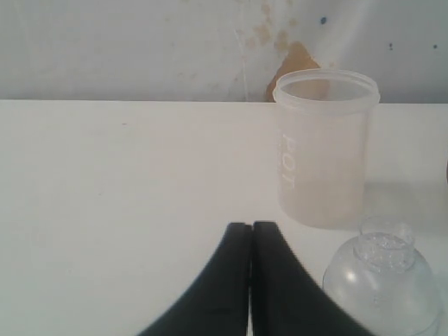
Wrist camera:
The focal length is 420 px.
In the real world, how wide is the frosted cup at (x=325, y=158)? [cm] 8.5
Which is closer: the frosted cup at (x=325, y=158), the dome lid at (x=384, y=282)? dome lid
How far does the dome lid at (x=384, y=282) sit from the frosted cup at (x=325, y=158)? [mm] 125
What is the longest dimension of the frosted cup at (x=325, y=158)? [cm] 16.3
